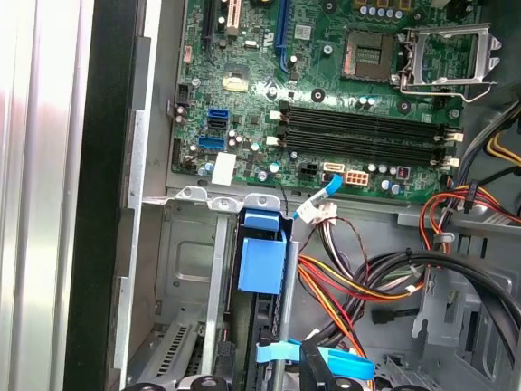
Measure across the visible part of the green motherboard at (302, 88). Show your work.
Real size ≈ 24.3 cm
Edges: (178, 76), (461, 104)
Size in pixels = √((461 − 178)² + (104 − 76)²) = 284 px
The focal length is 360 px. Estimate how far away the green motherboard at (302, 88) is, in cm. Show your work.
Distance from the camera = focal length × real size / size in pixels = 360 × 24.3 / 284 = 30.8 cm
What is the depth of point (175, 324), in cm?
31.7
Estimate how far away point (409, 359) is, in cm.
33.5
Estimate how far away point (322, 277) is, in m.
0.260
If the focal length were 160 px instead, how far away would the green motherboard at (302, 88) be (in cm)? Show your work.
Distance from the camera = focal length × real size / size in pixels = 160 × 24.3 / 284 = 13.7 cm
